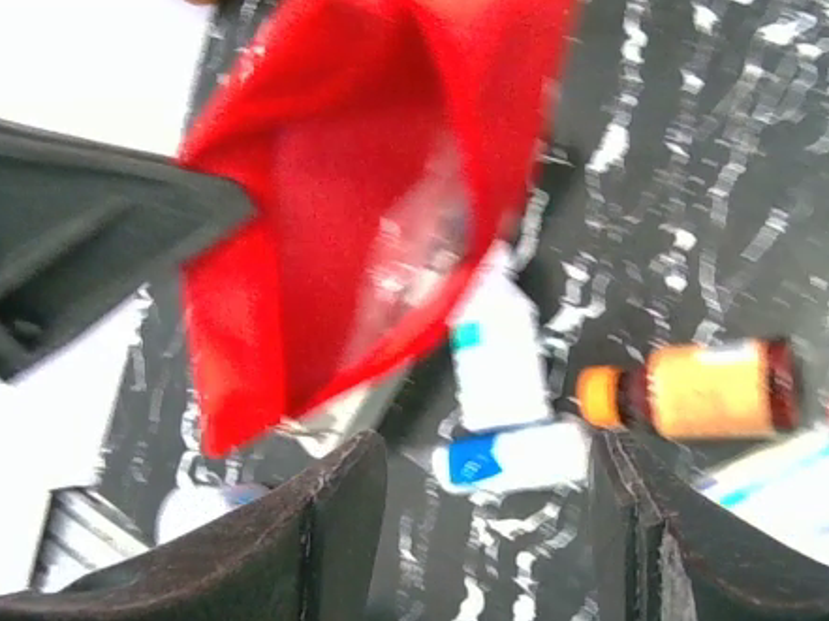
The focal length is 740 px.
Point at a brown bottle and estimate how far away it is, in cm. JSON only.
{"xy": [735, 390], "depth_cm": 31.3}
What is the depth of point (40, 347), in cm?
20.5
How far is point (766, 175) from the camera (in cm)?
35.8
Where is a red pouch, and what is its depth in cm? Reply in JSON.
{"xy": [376, 123], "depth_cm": 22.2}
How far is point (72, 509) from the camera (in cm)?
62.8
